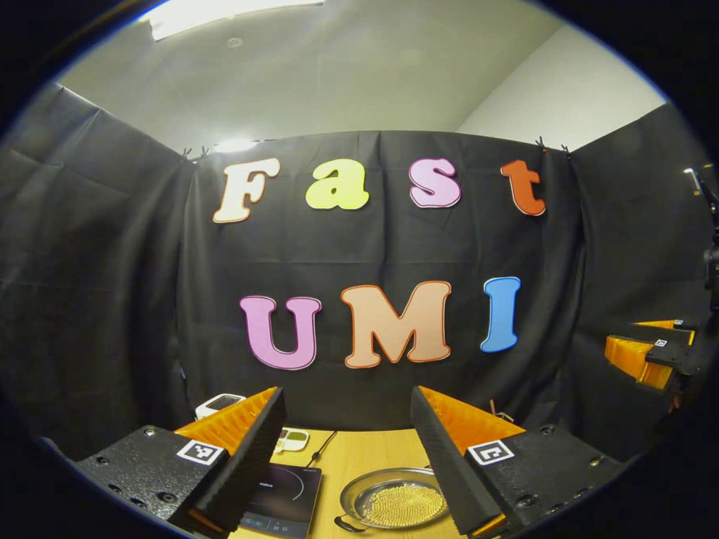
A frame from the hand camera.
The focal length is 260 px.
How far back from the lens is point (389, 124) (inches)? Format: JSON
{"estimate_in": 81.6}
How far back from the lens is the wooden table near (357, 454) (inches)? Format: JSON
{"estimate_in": 24.7}
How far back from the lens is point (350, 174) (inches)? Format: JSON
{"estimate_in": 34.0}
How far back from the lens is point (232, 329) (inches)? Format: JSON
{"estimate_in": 33.1}
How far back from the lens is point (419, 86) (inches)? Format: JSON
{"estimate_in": 60.6}
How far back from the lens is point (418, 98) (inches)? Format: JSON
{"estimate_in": 66.5}
